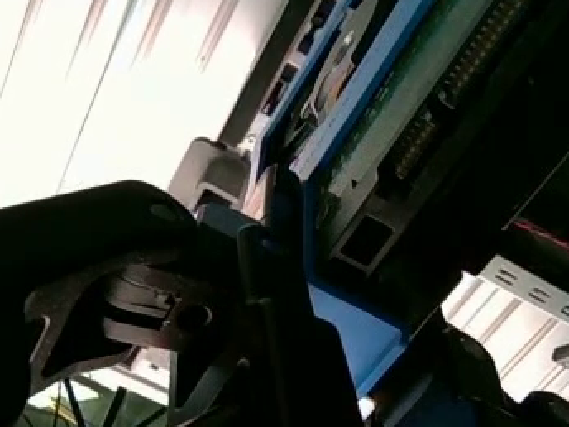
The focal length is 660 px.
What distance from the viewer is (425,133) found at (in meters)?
0.122

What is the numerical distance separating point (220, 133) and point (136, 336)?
0.407 meters

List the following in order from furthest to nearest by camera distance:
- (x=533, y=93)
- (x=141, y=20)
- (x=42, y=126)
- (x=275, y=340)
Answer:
1. (x=42, y=126)
2. (x=141, y=20)
3. (x=533, y=93)
4. (x=275, y=340)

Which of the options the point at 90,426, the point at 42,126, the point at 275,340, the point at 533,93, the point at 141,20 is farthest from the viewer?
the point at 90,426

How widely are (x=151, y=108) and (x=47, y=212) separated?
1.369 ft

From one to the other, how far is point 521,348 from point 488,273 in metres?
0.271

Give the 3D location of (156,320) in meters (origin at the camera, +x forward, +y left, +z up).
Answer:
(0.108, 0.021, -0.018)

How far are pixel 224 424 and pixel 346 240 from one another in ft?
0.180

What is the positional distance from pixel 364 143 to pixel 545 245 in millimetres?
240

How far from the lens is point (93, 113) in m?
0.506

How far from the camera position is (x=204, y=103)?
0.496m

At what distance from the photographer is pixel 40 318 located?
87 millimetres

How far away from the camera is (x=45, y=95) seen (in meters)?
0.502

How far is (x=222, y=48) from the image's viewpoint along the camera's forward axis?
0.478m

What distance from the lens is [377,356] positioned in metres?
0.130

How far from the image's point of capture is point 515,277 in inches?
13.41

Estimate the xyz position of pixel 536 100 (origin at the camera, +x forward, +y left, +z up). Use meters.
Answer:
(0.113, -0.043, 0.019)

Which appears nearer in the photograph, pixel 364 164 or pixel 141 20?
pixel 364 164

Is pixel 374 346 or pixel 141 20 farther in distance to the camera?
pixel 141 20

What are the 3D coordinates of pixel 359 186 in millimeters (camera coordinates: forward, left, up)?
(133, -15, 5)

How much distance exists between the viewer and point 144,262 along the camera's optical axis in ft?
0.336

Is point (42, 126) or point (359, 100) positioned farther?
point (42, 126)

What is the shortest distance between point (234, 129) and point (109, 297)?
408mm
